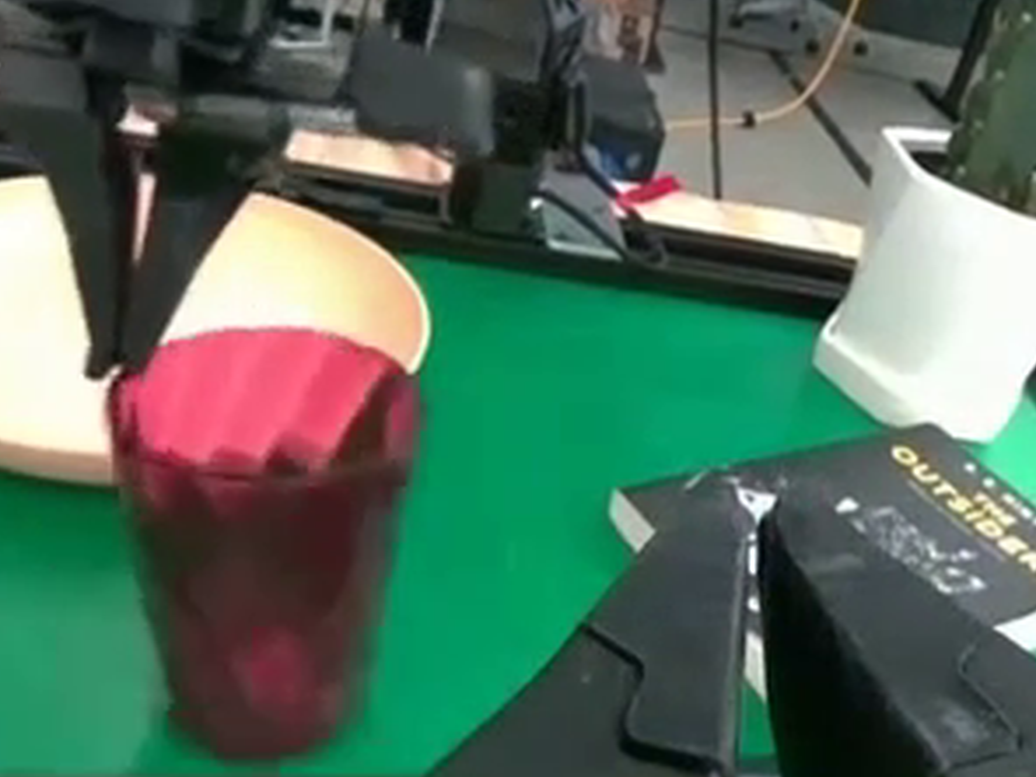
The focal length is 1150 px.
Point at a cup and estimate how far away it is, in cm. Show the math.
Pixel: (264, 537)
Endpoints: (138, 542), (390, 542)
Size in pixels = 390 - 138 = 252 px
True size ≈ 6.6 cm
Distance = focal length · true size / size in pixels = 1150 · 6.6 / 252 = 30.1 cm
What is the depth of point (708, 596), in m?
0.080
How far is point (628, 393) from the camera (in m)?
0.592
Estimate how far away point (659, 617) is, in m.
0.077
